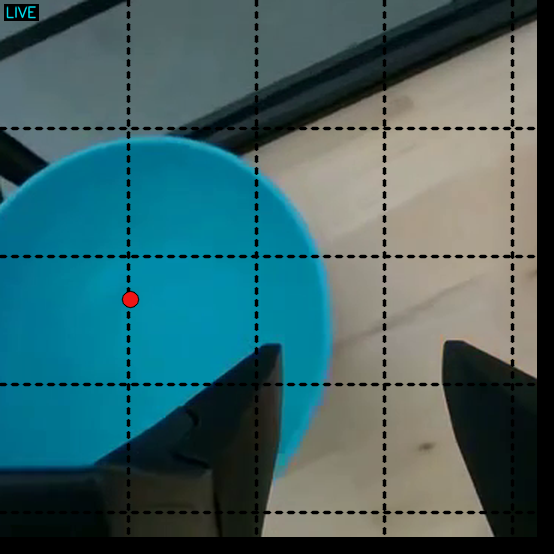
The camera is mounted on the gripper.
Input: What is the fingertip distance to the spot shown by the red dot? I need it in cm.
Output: 16.3 cm
